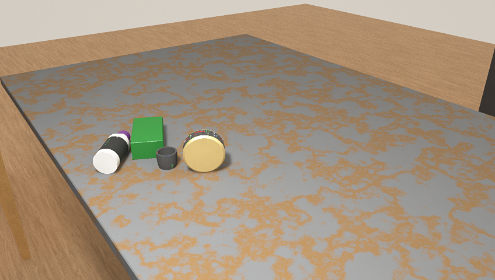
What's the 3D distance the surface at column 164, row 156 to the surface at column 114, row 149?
0.104 metres
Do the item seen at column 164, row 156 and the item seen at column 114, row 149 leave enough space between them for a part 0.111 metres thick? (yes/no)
No
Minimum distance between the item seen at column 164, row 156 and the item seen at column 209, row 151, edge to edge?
0.015 metres
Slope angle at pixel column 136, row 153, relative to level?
90 degrees
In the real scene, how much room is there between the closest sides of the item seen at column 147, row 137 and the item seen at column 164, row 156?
0.015 metres
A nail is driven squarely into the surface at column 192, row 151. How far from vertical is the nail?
90 degrees
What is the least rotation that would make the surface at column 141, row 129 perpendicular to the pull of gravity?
0 degrees
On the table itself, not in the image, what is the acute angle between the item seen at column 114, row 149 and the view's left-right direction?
86 degrees
